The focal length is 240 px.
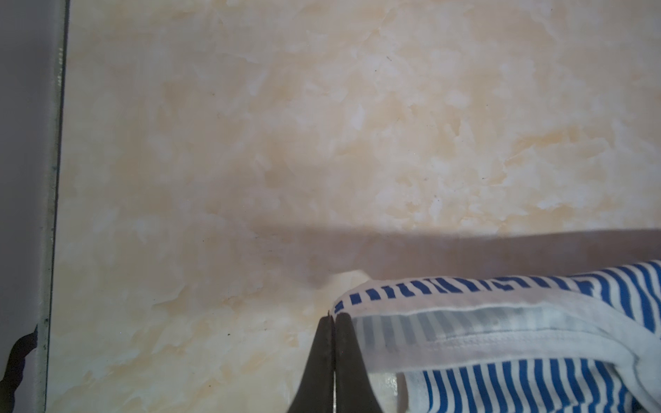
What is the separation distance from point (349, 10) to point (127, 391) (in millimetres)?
304

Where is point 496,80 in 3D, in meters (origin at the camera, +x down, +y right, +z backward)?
(-0.090, 0.127, -0.176)

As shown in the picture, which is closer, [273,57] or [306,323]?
[306,323]

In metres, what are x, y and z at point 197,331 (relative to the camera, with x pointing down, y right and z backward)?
(0.079, -0.090, -0.163)

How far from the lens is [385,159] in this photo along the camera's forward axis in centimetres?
17.2

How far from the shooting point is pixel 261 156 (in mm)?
175

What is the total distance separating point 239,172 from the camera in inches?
6.86

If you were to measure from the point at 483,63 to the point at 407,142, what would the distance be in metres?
0.086

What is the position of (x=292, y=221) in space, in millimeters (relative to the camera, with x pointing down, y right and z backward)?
(9, -27, -169)

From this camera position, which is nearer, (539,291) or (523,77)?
(539,291)

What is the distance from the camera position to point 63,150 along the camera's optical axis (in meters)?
0.180

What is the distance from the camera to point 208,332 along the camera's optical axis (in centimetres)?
16.3

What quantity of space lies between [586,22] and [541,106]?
81 millimetres

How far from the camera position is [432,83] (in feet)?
0.583

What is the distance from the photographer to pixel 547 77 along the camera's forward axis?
0.576 ft

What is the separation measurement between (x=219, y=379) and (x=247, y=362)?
0.021 m

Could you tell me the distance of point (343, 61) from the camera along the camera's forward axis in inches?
7.18

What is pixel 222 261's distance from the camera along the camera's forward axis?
0.549 feet

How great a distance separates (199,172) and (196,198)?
0.059 ft

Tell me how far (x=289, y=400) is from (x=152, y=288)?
11.7 cm
